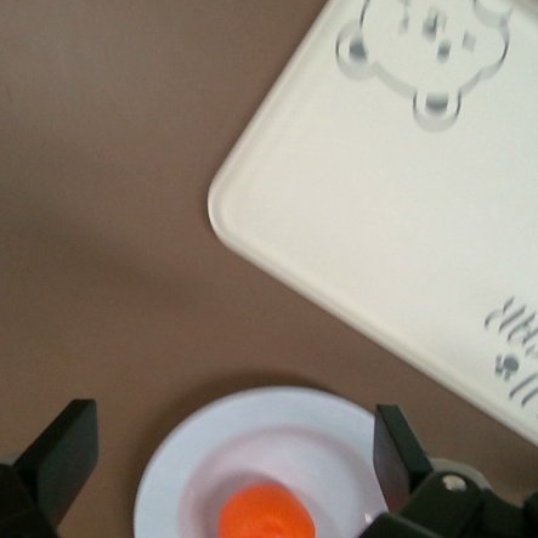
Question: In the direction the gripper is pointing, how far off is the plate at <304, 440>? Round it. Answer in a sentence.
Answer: Along the tool axis, the plate at <304, 440> sits beyond the tool tip by 19 centimeters.

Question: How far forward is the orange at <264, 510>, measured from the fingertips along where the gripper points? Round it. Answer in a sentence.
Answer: In the gripper's forward direction, the gap from the tips to the orange at <264, 510> measures 18 centimeters.

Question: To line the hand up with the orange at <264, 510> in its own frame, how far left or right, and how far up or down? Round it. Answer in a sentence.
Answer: The alignment correction needed for the orange at <264, 510> in gripper coordinates is 1 centimeter right and 15 centimeters down.

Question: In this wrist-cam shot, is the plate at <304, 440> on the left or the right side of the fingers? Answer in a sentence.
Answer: The side of the gripper that the plate at <304, 440> is on is the right.

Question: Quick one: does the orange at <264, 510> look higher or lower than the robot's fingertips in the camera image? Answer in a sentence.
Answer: In the camera image, the orange at <264, 510> appears lower than the robot's fingertips.

